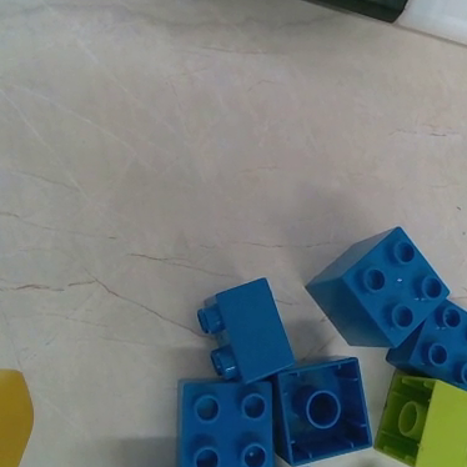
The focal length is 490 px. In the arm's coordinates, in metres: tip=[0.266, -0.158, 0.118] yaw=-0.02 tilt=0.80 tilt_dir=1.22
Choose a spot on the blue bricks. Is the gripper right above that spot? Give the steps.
Blue bricks: pixel (377, 285)
Going straight down, the gripper lands at: (198, 378)
Error right in the picture: about 0.058 m
Error up in the picture: about 0.031 m
Picture right, in the arm's axes = (cos(yaw), sin(yaw)) = (cos(-0.02), sin(-0.02)) = (1.000, -0.020)
Picture up, in the arm's axes = (-sin(yaw), cos(yaw)) = (0.020, 1.000)
Move = error right * picture right + error up * picture up = 0.058 * (1.000, -0.020) + 0.031 * (0.020, 1.000) = (0.059, 0.030) m
Target = tip + move = (0.266, -0.158) + (0.059, 0.030) = (0.325, -0.128) m
Length of the move = sqrt(0.059^2 + 0.030^2) = 0.066 m
Lined up (within 0.02 m)? 0.066 >= 0.02, so no
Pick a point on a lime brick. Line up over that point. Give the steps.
Lime brick: pixel (427, 426)
Going straight down, the gripper lands at: (198, 378)
Error right in the picture: about 0.080 m
Error up in the picture: about -0.017 m
Picture right, in the arm's axes = (cos(yaw), sin(yaw)) = (cos(-0.02), sin(-0.02)) = (1.000, -0.020)
Picture up, in the arm's axes = (-sin(yaw), cos(yaw)) = (0.020, 1.000)
Move = error right * picture right + error up * picture up = 0.080 * (1.000, -0.020) + (-0.017) * (0.020, 1.000) = (0.080, -0.019) m
Target = tip + move = (0.266, -0.158) + (0.080, -0.019) = (0.346, -0.177) m
Length of the move = sqrt(0.080^2 + (-0.019)^2) = 0.082 m
Lined up to begin with (within 0.02 m)? 0.082 >= 0.02, so no
